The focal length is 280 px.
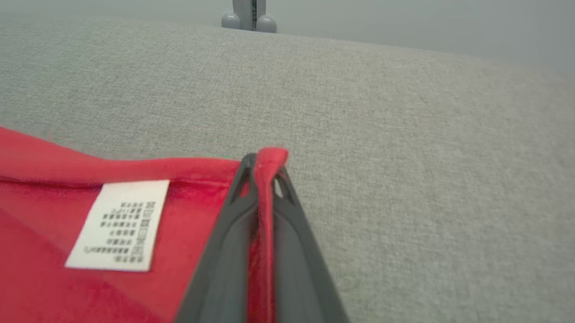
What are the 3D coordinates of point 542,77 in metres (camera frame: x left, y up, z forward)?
(-0.224, 0.074, 0.247)

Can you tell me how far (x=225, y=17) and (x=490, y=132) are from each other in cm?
49.0

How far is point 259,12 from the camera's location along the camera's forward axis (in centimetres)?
50.8

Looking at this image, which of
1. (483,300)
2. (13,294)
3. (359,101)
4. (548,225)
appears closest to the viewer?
(13,294)

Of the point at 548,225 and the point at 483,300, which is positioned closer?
the point at 483,300

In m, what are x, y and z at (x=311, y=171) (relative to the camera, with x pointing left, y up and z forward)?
(-0.012, -0.005, 0.151)

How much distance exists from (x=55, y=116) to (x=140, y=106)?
0.05 meters

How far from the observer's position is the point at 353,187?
0.486ft

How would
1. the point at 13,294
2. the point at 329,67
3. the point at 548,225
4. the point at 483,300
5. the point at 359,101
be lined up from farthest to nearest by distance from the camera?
1. the point at 329,67
2. the point at 359,101
3. the point at 548,225
4. the point at 483,300
5. the point at 13,294

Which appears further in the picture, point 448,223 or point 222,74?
point 222,74

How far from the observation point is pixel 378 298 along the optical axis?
0.12 meters

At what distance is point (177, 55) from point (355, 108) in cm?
14.8

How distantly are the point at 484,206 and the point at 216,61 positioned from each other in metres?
0.20

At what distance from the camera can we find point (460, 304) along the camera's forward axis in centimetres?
12.0

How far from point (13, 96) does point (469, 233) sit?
11.43 inches

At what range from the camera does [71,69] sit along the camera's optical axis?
0.627 feet

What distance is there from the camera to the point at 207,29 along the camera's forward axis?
0.26 meters

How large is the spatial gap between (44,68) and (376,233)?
25.9 centimetres

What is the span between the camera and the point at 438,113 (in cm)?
19.4

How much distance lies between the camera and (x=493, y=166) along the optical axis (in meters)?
0.17

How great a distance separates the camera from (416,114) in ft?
0.62

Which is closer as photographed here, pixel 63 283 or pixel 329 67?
pixel 63 283

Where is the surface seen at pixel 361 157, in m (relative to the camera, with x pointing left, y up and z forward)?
(-0.042, 0.003, 0.161)
